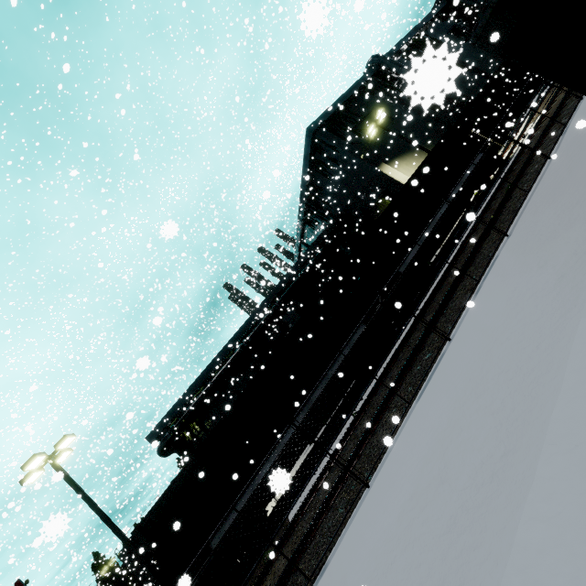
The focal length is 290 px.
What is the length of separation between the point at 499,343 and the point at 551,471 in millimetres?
3199

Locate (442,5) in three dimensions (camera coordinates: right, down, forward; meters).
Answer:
(18.67, -35.79, 36.53)

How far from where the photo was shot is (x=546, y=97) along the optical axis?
817 inches

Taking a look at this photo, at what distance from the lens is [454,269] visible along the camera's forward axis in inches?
470

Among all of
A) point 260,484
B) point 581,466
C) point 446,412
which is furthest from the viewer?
point 260,484

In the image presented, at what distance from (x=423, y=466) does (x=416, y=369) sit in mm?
3532

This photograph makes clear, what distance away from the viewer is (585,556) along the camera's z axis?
2121 millimetres

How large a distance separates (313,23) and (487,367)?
5.97m

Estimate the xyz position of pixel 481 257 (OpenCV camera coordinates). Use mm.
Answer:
(6191, -1160, 9641)

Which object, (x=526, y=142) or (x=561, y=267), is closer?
(x=561, y=267)

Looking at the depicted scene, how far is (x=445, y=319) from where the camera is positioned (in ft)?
29.0

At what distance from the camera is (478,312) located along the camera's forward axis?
23.9 feet

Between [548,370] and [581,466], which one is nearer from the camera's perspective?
[581,466]

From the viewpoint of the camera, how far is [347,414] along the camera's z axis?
1218cm

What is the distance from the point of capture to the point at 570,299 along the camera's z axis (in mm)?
4934

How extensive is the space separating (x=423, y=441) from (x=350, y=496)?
98.7 inches

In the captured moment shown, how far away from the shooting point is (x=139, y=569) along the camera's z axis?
59281 millimetres

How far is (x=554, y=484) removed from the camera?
8.73 feet

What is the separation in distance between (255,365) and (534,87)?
4341 cm

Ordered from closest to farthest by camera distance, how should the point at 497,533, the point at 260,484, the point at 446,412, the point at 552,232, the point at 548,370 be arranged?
the point at 497,533 → the point at 548,370 → the point at 446,412 → the point at 552,232 → the point at 260,484

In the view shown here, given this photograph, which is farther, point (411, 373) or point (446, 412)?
point (411, 373)

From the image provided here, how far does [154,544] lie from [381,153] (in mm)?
31201

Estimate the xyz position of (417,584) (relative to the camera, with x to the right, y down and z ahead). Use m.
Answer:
(1.62, 3.78, 3.80)
